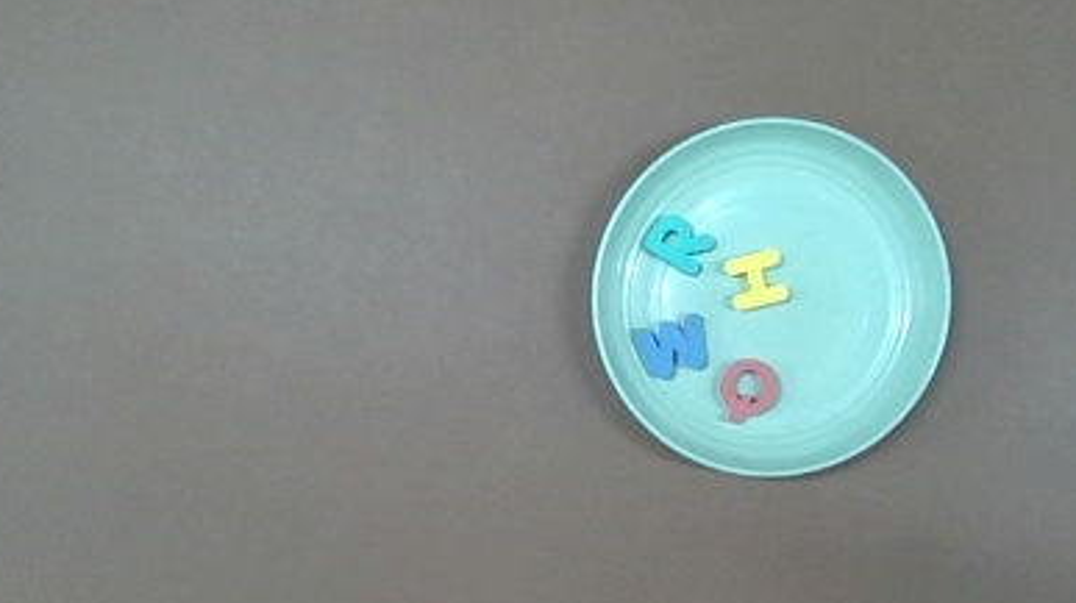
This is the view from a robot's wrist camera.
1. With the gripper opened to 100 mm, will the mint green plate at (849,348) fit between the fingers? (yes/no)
No
